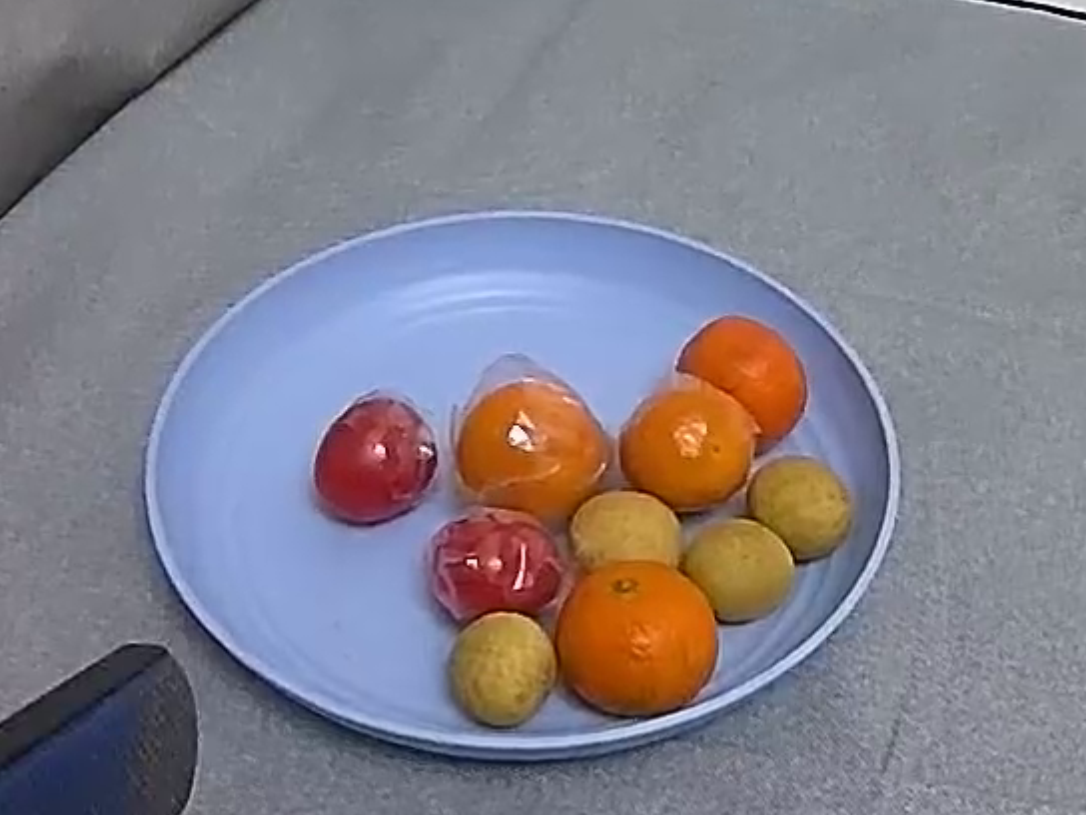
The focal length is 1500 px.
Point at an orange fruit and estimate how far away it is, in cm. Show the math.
Position in the image: (637, 640)
Opposite edges: (553, 640), (717, 640)
Size in the image = 717 − 553 = 164 px
Actual size ≈ 3.8 cm
Distance from the camera = focal length × actual size ÷ size in the image = 1500 × 3.8 ÷ 164 = 34.8 cm
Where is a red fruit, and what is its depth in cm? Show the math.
Position in the image: (372, 470)
Opposite edges: (327, 509), (421, 416)
Size in the image = √((421 − 327)² + (509 − 416)²) = 132 px
Actual size ≈ 3.5 cm
Distance from the camera = focal length × actual size ÷ size in the image = 1500 × 3.5 ÷ 132 = 39.8 cm
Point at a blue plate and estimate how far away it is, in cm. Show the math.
Position in the image: (316, 604)
Opposite edges: (144, 485), (897, 485)
Size in the image = 897 − 144 = 753 px
Actual size ≈ 19.6 cm
Distance from the camera = focal length × actual size ÷ size in the image = 1500 × 19.6 ÷ 753 = 39.0 cm
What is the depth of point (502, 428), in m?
0.377
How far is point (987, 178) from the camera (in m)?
0.534
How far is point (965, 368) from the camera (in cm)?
45.5
